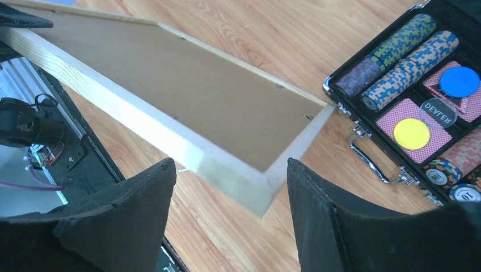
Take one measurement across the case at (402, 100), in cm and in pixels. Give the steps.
True span: about 27.3 cm
Opposite edges: (402, 15), (402, 182)
Span in the image = 182 - 15 = 167 px
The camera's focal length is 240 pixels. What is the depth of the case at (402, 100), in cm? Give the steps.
Distance = focal length * true span / span in the image = 240 * 27.3 / 167 = 39.2 cm
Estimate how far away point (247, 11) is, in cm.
51.5
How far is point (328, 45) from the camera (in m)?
0.461
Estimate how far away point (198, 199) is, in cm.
47.2
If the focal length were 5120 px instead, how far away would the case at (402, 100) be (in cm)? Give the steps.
Distance = focal length * true span / span in the image = 5120 * 27.3 / 167 = 837.0 cm
